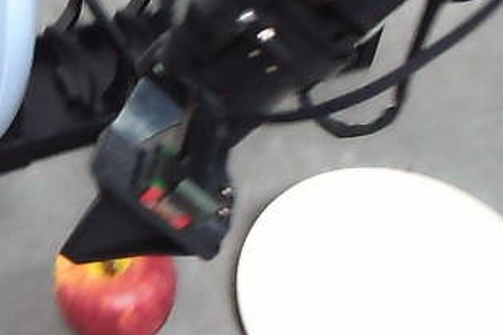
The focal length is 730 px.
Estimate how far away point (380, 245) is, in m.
0.51
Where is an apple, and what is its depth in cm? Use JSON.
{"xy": [115, 300], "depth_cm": 40.3}
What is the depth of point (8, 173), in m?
0.52
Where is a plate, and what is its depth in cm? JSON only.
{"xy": [400, 308], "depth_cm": 47.5}
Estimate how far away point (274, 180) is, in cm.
54.1
